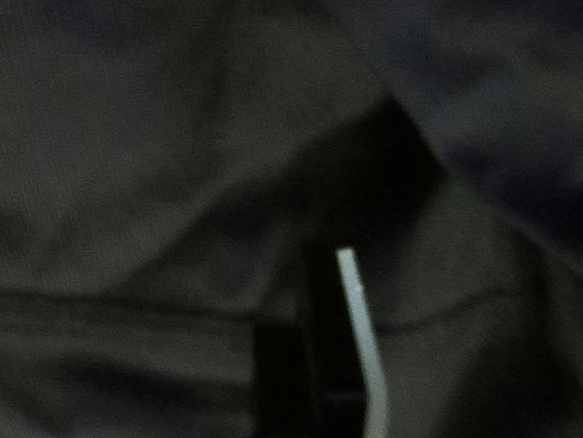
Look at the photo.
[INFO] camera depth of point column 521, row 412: 0.181 metres
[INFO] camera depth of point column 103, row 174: 0.162 metres
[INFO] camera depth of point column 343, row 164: 0.172 metres
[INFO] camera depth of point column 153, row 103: 0.159 metres
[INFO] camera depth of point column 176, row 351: 0.170 metres
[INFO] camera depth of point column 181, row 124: 0.163 metres
